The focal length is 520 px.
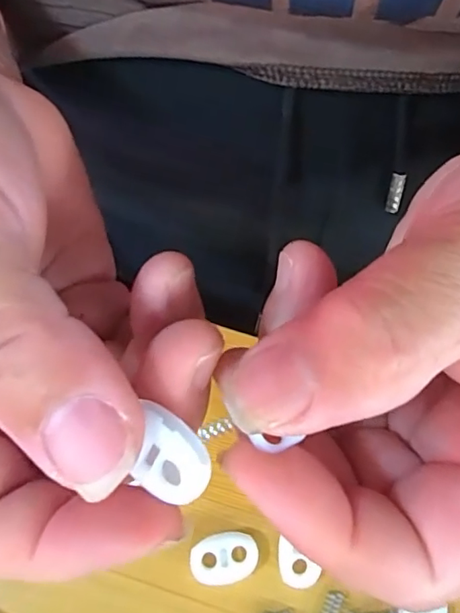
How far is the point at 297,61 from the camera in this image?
7.09 inches

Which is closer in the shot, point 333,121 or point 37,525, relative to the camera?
point 37,525

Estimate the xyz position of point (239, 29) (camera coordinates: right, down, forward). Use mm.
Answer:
(4, -97, 179)

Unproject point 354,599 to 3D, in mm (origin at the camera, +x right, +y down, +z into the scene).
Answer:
(42, 99, 177)

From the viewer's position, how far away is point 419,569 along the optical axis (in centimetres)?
8.9

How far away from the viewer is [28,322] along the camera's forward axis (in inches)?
3.59

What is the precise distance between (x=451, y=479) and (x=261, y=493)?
0.04 metres

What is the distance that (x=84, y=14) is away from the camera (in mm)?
202

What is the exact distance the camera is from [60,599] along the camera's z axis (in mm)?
181

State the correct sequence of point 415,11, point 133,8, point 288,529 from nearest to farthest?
point 288,529, point 415,11, point 133,8

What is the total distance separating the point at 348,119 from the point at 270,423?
13.9 centimetres

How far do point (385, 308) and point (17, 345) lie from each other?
6.2 cm

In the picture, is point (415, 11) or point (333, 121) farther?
point (333, 121)

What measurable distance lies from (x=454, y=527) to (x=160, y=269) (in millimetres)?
75

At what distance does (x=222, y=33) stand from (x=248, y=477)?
152mm

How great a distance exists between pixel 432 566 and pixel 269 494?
30 mm

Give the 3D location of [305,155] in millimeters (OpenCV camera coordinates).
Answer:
(30, -59, 202)

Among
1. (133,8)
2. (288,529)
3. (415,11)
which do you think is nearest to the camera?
(288,529)

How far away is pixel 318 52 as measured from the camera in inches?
7.12

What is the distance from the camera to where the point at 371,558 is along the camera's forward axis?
8.9 centimetres

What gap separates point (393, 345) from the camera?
87mm

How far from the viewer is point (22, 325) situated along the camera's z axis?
3.57 inches
